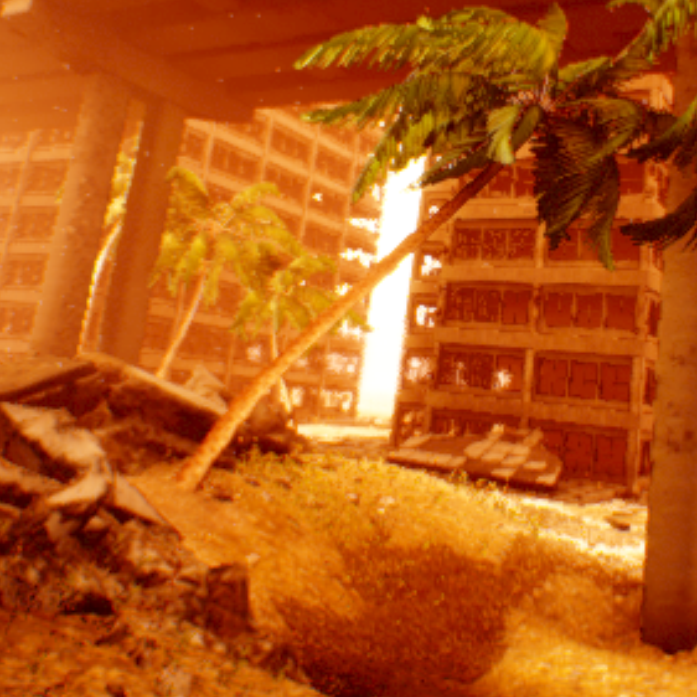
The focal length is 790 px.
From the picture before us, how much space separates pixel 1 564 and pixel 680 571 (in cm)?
1422

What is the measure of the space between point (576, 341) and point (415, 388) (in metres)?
12.6

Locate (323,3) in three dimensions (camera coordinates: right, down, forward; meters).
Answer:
(-0.79, -11.83, 26.36)

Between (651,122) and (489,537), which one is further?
(489,537)

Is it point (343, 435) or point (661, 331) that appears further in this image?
point (343, 435)

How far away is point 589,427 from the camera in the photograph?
33.3 metres

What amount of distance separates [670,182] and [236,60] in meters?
20.7

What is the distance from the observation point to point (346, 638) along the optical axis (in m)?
14.7

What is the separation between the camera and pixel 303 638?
13.6 metres

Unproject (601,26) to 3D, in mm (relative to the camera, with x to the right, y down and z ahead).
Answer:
(8422, -10746, 24257)

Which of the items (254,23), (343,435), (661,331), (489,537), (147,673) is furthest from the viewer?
(343,435)

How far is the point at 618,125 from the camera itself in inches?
465

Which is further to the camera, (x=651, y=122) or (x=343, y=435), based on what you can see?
(x=343, y=435)

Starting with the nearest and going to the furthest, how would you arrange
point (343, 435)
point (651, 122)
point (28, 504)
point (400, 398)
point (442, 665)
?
point (28, 504) < point (651, 122) < point (442, 665) < point (400, 398) < point (343, 435)

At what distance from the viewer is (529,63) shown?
11505mm

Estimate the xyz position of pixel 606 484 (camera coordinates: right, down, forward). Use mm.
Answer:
(10646, 5478, 32045)

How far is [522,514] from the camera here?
24454 millimetres

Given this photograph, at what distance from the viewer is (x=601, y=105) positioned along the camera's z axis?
39.5 feet

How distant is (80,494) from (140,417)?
8.54 metres

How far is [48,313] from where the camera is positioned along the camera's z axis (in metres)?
32.5

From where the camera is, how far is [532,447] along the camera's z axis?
32668 millimetres

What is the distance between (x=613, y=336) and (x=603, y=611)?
51.7 ft

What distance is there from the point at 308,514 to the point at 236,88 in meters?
25.0
